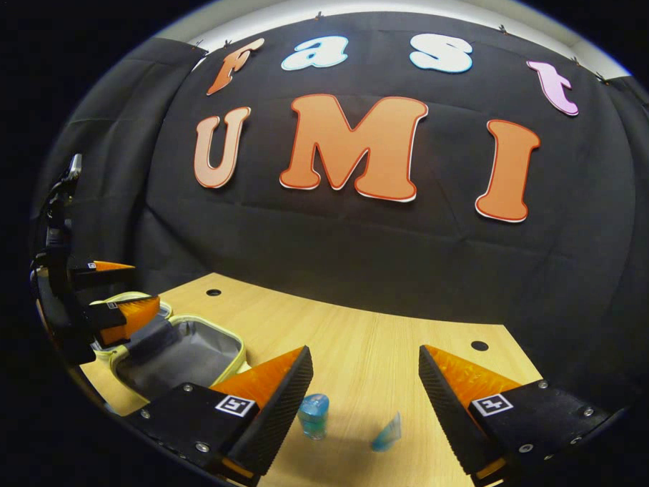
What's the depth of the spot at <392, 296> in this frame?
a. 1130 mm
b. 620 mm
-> b.
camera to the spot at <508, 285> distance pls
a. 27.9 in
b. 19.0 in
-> b.
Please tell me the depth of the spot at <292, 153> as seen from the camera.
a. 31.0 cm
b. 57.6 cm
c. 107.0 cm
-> b.
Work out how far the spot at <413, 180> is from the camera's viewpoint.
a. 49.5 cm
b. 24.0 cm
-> a.
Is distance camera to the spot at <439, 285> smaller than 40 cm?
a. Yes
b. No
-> b.
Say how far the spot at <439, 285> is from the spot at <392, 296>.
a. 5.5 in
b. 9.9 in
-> a.
